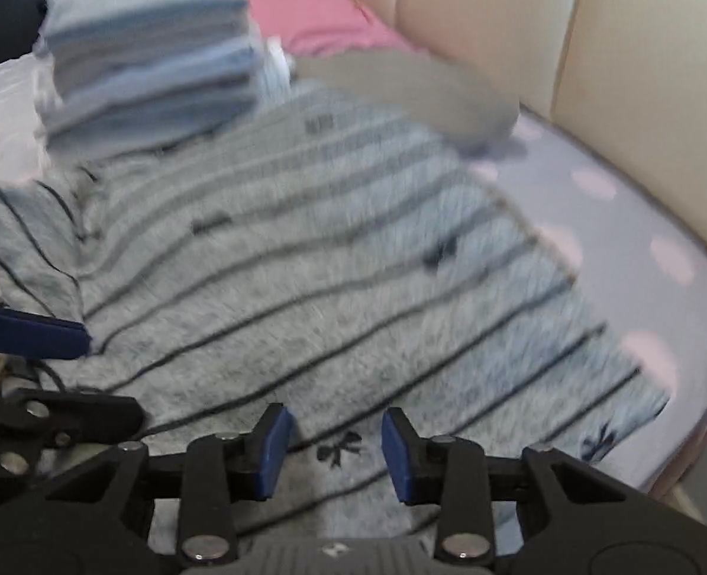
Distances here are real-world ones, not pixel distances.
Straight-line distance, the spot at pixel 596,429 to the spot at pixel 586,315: 0.05m.
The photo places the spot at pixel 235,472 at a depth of 0.08m.
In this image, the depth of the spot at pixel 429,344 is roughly 0.17m.
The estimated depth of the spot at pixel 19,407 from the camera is 0.10m.
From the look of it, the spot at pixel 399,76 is 0.51m from the camera.
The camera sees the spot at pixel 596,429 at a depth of 0.15m.
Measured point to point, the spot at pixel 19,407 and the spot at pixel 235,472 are 0.08m apart.
